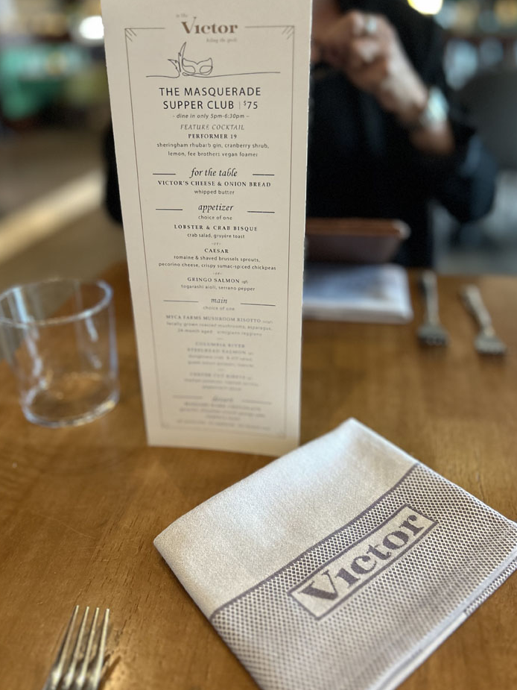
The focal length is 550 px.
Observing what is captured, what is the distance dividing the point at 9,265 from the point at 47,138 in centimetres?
317

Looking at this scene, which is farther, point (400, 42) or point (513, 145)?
point (513, 145)

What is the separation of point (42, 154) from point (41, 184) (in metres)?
1.02

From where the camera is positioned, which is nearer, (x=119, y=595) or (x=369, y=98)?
(x=119, y=595)

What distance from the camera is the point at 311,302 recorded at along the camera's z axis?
0.71 meters

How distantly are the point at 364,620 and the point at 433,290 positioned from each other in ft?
1.77

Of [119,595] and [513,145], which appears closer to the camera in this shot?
[119,595]

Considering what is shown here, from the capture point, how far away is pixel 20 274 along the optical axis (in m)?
2.38

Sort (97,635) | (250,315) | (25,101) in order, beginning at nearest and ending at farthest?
(97,635)
(250,315)
(25,101)

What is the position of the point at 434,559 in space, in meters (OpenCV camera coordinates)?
(0.11, 0.14, 0.35)

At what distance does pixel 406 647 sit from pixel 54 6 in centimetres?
725

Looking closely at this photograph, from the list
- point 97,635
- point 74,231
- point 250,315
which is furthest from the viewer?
point 74,231

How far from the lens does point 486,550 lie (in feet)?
1.16

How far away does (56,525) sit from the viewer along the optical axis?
406 millimetres

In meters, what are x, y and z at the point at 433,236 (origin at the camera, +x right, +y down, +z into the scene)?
(0.38, -0.24, 1.20)

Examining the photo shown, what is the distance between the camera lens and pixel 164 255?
0.42 metres

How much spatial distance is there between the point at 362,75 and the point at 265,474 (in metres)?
0.70

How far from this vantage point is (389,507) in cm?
38

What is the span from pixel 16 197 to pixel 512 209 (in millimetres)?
3002

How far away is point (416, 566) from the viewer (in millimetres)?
343

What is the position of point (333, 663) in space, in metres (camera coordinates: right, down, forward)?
(0.04, 0.17, 0.29)

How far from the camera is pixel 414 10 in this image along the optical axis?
3.68ft

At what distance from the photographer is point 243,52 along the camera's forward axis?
35 cm
